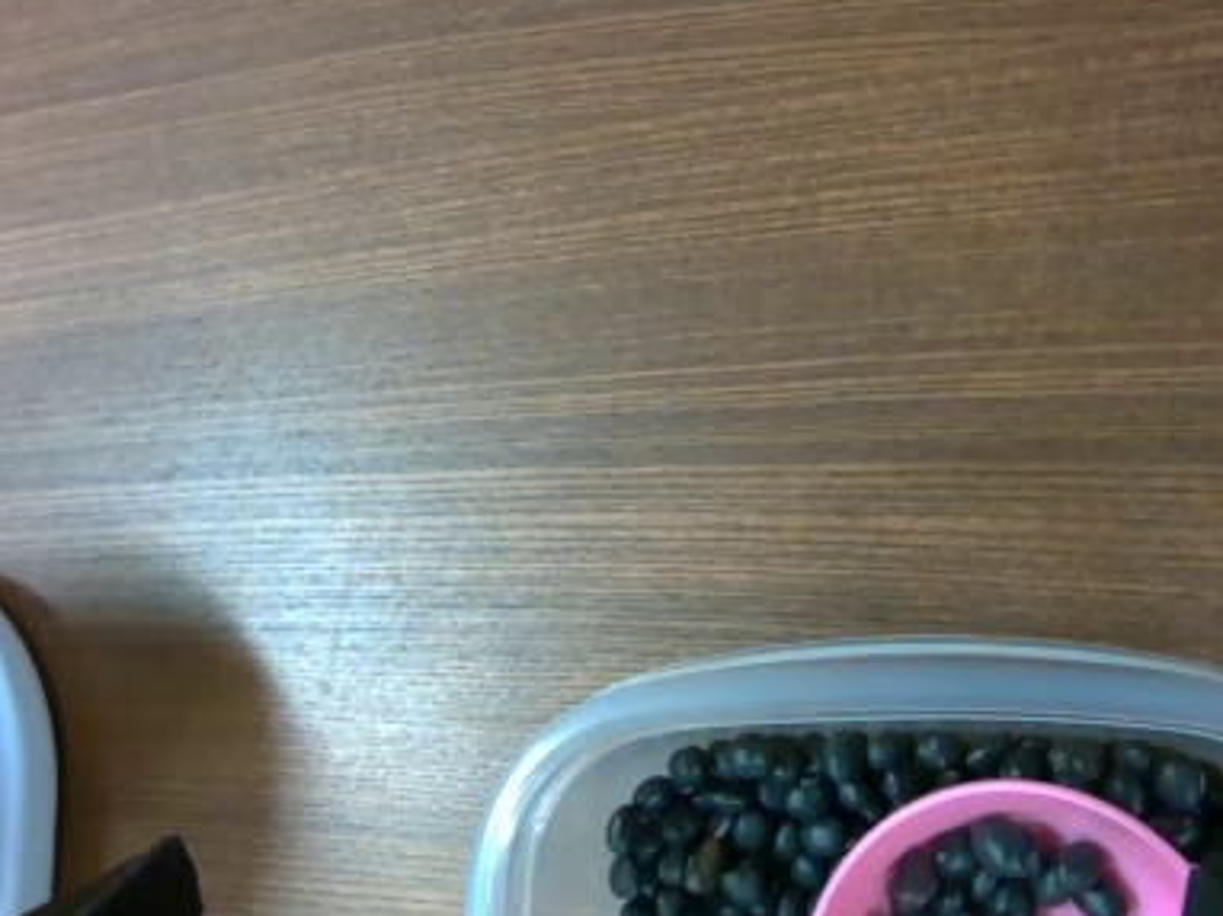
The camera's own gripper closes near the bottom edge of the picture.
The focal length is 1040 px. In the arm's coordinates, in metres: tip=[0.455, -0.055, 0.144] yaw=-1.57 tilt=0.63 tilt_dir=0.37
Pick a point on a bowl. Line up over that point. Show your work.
Bowl: at (974, 687)
Going straight down, the gripper lands at: (860, 788)
Gap right in the image ≈ 0.023 m
Gap up in the image ≈ 0.020 m
Image right, in the arm's axes = (cos(yaw), sin(yaw)) = (cos(-1.57), sin(-1.57)) = (0.001, -1.000)
Image up, in the arm's axes = (-sin(yaw), cos(yaw)) = (1.000, 0.001)
Move = gap right × image right + gap up × image up = 0.023 × (0.001, -1.000) + 0.020 × (1.000, 0.001) = (0.020, -0.023) m
Goal = tip + move = (0.455, -0.055) + (0.020, -0.023) = (0.475, -0.078) m
Distance to move = √(0.020² + (-0.023)²) = 0.030 m
Lined up already (within 0.02 m)? 0.030 ≥ 0.02, so no
